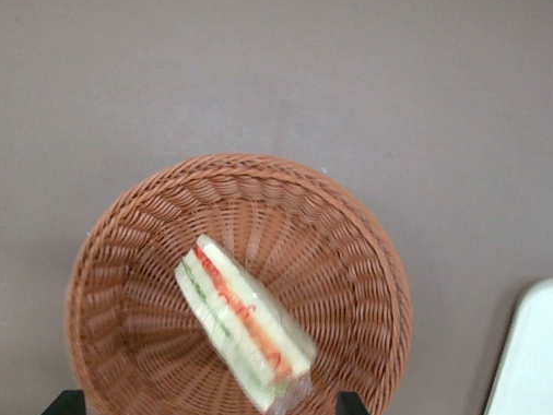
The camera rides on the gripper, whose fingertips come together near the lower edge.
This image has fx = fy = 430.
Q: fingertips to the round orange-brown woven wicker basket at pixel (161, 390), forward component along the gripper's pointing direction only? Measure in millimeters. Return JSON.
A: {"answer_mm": 237}
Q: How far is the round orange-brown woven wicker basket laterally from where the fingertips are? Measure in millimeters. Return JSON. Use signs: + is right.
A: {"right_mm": -70}
